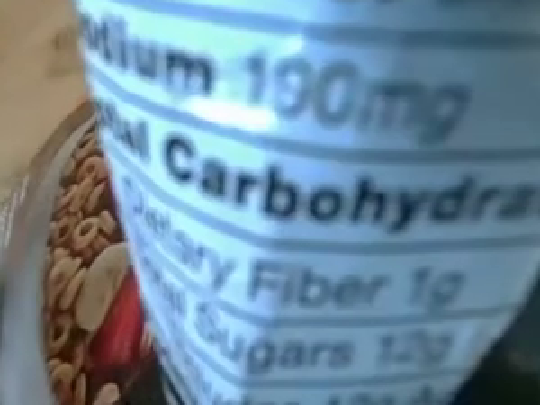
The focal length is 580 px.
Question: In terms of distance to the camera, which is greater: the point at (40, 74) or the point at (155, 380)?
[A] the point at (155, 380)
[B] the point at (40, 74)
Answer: B

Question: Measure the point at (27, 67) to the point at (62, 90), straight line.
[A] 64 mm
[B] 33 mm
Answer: B

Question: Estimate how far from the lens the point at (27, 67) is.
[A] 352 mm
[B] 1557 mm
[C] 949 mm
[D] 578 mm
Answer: A

